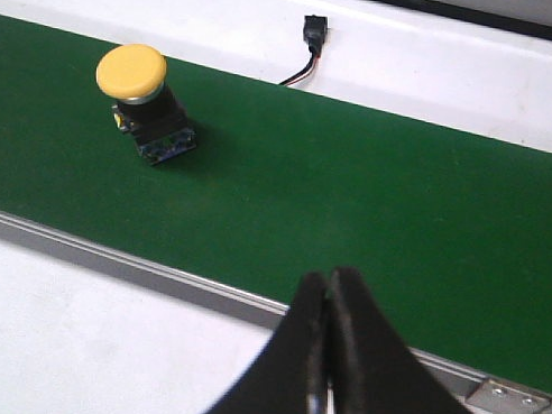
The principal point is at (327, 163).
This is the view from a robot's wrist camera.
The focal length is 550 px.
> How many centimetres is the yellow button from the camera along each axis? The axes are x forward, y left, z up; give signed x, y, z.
30.2, 10.6, 5.1
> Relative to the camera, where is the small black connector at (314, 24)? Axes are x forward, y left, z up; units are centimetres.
49.8, 1.2, 12.5
